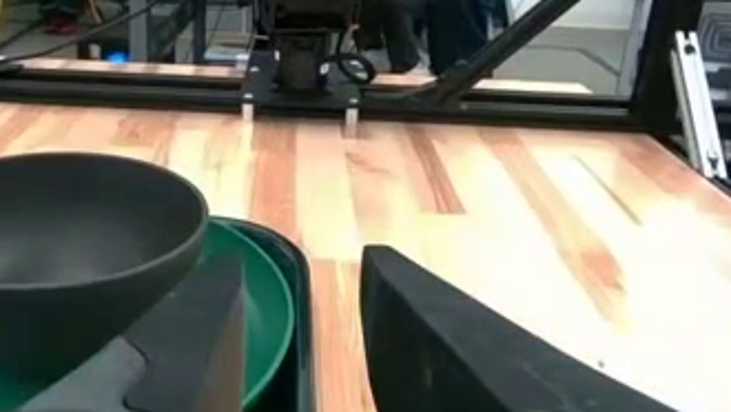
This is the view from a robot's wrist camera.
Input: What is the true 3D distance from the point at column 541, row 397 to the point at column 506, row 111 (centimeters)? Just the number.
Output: 73.6
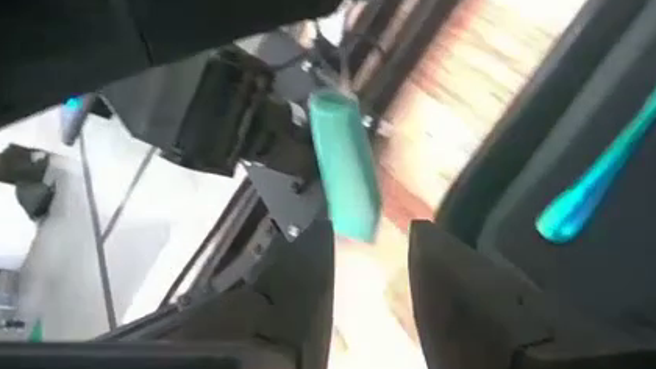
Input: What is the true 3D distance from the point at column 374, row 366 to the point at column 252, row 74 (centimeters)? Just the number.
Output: 21.4
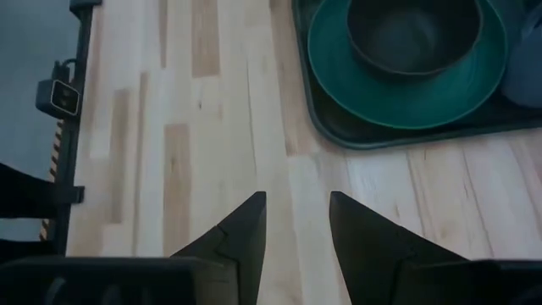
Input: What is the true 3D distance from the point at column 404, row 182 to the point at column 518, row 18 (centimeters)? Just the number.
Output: 30.5
